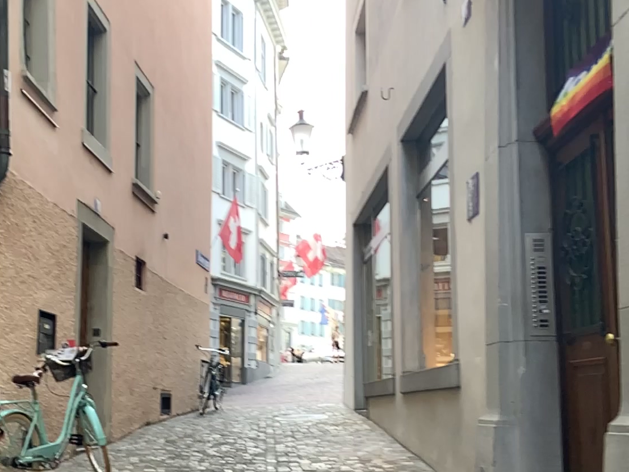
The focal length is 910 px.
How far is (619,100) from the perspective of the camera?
379 cm

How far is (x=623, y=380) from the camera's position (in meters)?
3.58

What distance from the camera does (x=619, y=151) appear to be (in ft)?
12.4

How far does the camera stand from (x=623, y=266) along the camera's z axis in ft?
11.9
